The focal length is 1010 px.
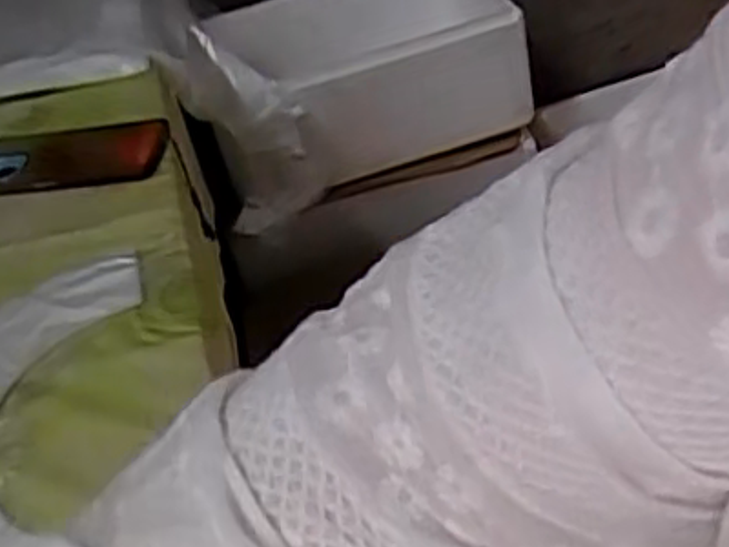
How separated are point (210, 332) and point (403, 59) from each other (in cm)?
62.7

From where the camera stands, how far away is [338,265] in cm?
123.0

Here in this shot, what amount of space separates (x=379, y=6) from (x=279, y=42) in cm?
16.3

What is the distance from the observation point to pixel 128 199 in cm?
76.1

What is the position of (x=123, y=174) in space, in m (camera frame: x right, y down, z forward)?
(-0.188, -0.078, 0.789)

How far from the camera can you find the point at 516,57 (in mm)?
1225

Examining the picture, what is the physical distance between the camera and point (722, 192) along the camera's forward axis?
235 mm

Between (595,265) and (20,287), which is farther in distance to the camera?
(20,287)

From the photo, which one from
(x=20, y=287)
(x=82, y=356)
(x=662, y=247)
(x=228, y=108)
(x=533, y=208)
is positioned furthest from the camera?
(x=228, y=108)

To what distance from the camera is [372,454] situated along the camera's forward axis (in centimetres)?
30.0

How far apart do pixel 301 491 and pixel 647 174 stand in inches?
5.48

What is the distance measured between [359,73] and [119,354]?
631 mm

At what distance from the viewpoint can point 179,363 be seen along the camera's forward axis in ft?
2.010

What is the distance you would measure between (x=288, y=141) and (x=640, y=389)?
0.936 meters

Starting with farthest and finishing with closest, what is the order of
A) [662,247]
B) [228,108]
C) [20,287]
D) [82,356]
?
[228,108] > [20,287] > [82,356] > [662,247]

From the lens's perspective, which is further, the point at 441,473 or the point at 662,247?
the point at 441,473

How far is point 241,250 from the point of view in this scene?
1.180 metres

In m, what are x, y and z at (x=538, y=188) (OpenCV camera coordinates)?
(0.051, -0.025, 0.295)

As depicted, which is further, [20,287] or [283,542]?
[20,287]

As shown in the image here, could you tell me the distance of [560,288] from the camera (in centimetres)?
26.5

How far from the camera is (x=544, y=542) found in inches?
11.83

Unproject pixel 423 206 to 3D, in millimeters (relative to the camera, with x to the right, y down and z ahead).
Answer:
(73, -83, 1251)

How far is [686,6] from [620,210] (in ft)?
4.943
